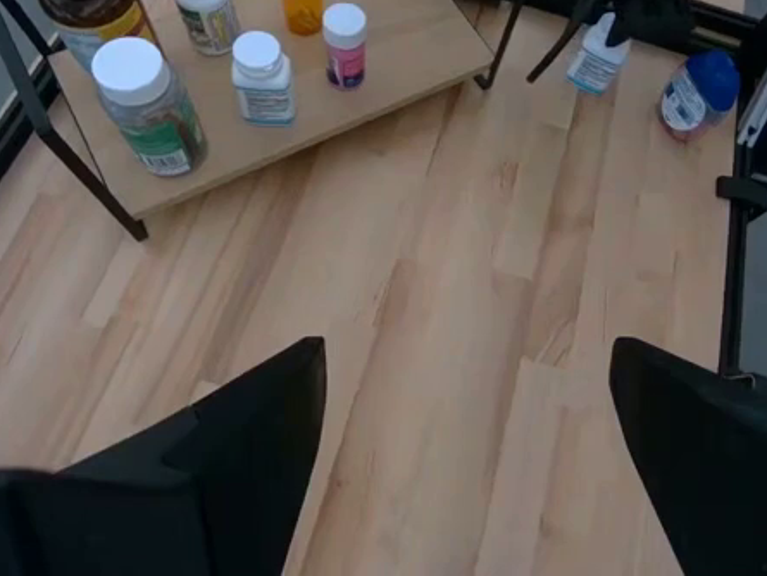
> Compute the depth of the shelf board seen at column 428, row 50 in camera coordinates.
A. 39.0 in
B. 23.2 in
B. 23.2 in
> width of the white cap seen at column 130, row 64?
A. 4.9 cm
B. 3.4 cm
A. 4.9 cm
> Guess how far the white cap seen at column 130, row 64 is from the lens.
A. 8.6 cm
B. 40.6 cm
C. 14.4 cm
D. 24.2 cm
B. 40.6 cm
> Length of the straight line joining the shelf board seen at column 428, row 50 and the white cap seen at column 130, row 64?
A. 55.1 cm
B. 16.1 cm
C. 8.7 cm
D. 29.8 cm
D. 29.8 cm
